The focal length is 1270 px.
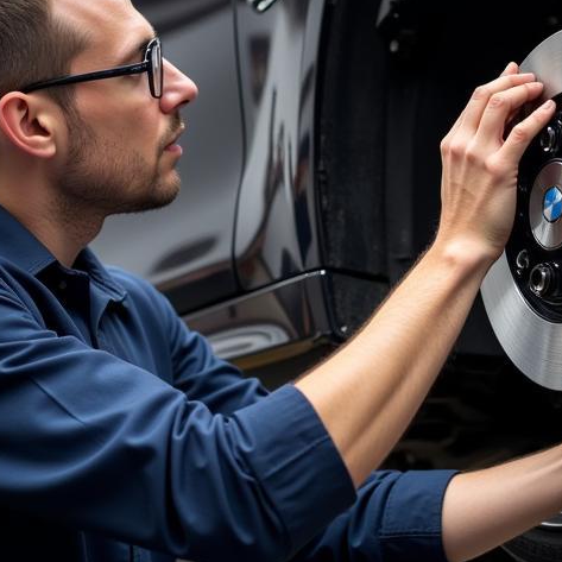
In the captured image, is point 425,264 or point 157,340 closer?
point 425,264

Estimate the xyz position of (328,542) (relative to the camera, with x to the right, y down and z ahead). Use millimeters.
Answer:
(42, 229, 1112)

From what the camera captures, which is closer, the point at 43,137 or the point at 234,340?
the point at 43,137

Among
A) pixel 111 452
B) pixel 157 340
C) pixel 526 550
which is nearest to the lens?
pixel 111 452

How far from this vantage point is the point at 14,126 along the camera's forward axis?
1089 mm

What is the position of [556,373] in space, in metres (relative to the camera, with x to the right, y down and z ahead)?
(0.20, 0.07, 0.92)

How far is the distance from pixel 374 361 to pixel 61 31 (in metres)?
0.44

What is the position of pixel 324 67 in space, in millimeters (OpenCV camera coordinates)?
(40, -192, 1141)

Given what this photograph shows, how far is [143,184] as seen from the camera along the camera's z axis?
111 centimetres

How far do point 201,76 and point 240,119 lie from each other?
0.44 feet

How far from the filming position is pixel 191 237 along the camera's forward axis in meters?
1.41

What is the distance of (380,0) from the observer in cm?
114

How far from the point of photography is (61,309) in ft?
3.50

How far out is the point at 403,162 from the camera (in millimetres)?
1152

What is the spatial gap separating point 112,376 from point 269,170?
0.38m

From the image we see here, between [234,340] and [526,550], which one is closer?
[526,550]

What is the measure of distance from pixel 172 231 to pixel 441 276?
619 millimetres

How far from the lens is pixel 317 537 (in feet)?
3.66

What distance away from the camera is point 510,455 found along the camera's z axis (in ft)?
4.25

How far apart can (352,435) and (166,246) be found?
2.19 feet

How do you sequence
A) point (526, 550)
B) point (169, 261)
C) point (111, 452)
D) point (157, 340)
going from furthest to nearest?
1. point (169, 261)
2. point (157, 340)
3. point (526, 550)
4. point (111, 452)

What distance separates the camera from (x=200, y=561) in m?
0.84

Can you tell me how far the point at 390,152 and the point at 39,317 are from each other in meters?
0.35
